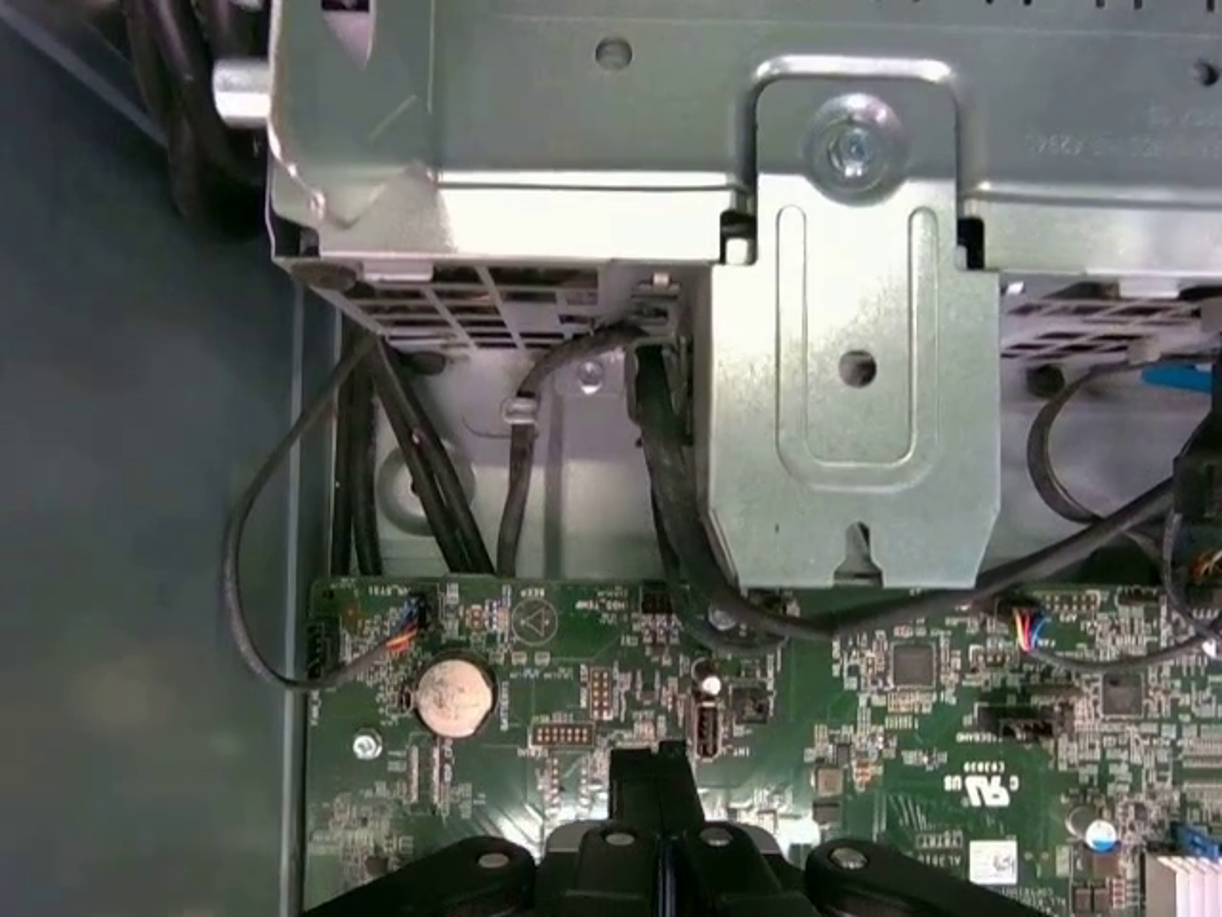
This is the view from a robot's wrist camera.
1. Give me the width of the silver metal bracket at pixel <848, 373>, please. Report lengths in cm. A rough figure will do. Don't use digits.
Five centimetres
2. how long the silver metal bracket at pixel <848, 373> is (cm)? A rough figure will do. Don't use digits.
Eight centimetres
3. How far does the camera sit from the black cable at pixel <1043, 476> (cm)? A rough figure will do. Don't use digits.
Nineteen centimetres
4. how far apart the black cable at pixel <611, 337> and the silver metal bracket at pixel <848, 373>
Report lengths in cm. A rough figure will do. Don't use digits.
Six centimetres
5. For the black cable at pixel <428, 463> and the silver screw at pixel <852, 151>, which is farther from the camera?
The black cable
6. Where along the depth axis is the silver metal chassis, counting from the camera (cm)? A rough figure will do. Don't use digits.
Twelve centimetres
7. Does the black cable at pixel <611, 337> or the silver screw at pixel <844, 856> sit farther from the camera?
The black cable
